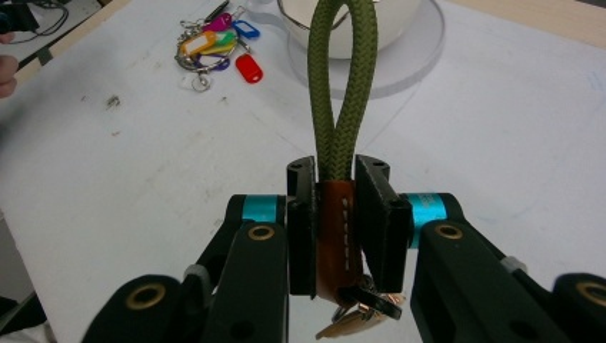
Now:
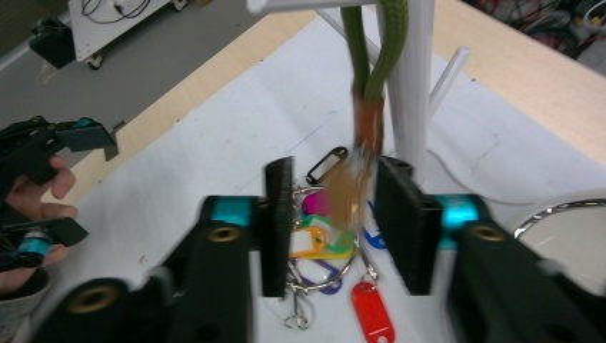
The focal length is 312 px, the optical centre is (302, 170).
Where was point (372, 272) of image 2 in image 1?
[247, 50]
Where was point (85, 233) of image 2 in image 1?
[35, 23]
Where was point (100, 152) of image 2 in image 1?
[34, 63]
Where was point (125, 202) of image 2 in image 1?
[62, 76]
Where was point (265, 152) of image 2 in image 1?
[173, 19]
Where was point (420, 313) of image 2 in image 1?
[277, 59]
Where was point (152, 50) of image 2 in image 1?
hidden
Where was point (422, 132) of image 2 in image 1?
out of view
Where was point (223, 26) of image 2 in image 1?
hidden
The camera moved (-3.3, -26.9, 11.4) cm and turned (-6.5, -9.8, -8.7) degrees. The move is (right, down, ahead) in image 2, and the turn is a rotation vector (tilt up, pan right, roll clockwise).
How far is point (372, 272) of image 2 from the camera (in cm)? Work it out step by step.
In image 1: (247, 50)
Lens distortion: small
With the camera's turn undone = (247, 50) rotated by (6.5, 9.8, 8.7) degrees = (322, 6)
Shift in y = 6 − 272 = -266 px
Pixels from centre = 6 − 170 = -164 px
Depth = (focal length × move down − pixels from centre × move ahead) / shift = (312 × (-26.9) − (-164) × 11.4) / (-266) = (-8392.8 − (-1869.6)) / (-266) = -6523.2 / (-266) = 24.5 cm
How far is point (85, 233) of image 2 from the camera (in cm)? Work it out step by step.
In image 1: (35, 23)
Lens distortion: small
With the camera's turn undone = (35, 23) rotated by (6.5, 9.8, 8.7) degrees = (128, -36)
Shift in y = -36 − 233 = -269 px
Pixels from centre = -36 − 170 = -206 px
Depth = (focal length × move down − pixels from centre × move ahead) / shift = (312 × (-26.9) − (-206) × 11.4) / (-269) = (-8392.8 − (-2348.4)) / (-269) = -6044.4 / (-269) = 22.5 cm
